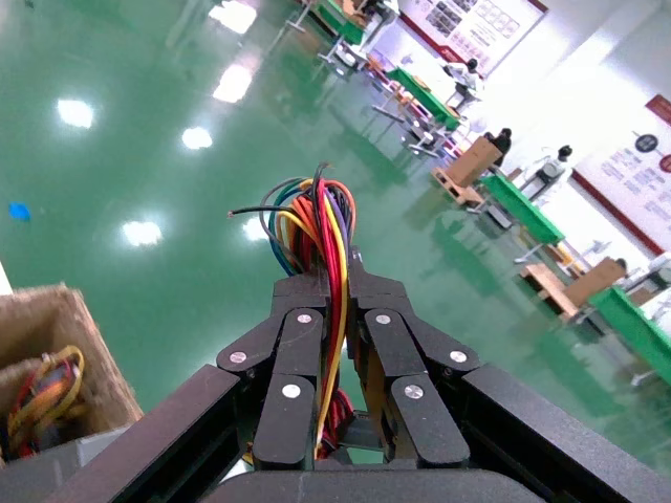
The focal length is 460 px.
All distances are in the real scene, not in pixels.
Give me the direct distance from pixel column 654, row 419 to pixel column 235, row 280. 4247 mm.
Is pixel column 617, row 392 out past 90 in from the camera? Yes.
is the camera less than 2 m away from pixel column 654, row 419 No.
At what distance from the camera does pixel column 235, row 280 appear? 2118 mm.
